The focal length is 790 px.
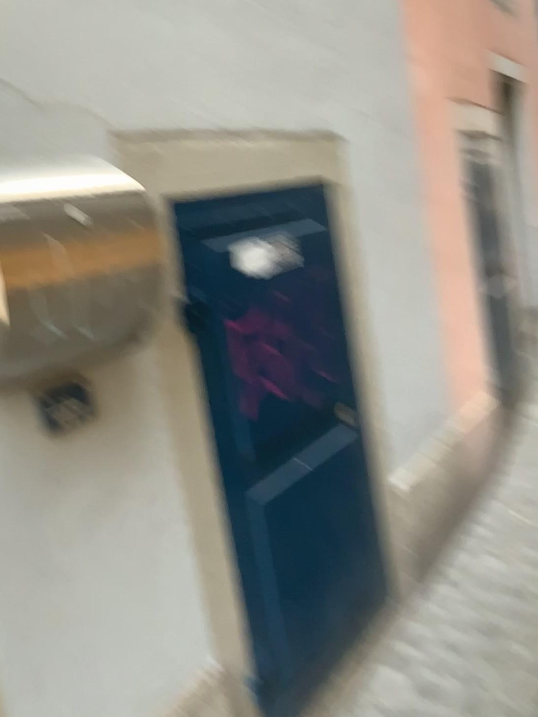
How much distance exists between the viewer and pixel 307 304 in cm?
201

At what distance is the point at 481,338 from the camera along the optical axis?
3.20 metres

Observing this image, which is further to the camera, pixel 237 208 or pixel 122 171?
pixel 237 208

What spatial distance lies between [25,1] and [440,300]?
186 cm

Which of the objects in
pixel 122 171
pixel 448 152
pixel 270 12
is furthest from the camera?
pixel 448 152

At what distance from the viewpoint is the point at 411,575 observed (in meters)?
2.49

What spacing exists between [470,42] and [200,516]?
257 centimetres

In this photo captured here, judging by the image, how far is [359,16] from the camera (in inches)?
93.0

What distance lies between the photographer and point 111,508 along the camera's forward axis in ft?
4.64

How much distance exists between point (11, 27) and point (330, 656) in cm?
161

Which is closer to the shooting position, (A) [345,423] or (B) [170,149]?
(B) [170,149]

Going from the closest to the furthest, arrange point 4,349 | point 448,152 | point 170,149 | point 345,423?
1. point 4,349
2. point 170,149
3. point 345,423
4. point 448,152

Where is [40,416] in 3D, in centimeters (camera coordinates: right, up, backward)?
(-37, -9, -128)

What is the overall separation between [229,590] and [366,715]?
0.67 meters

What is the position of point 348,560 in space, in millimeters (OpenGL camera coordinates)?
(212, -539, -2134)

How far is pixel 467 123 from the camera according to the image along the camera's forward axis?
3.17 m

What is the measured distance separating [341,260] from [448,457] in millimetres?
966

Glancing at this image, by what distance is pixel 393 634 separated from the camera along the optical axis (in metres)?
2.34

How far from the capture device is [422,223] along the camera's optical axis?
8.87 feet

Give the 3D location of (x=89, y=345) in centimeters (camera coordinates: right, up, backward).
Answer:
(-29, 2, -129)

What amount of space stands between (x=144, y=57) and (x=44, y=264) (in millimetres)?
596

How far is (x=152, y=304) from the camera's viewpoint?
1.46 meters
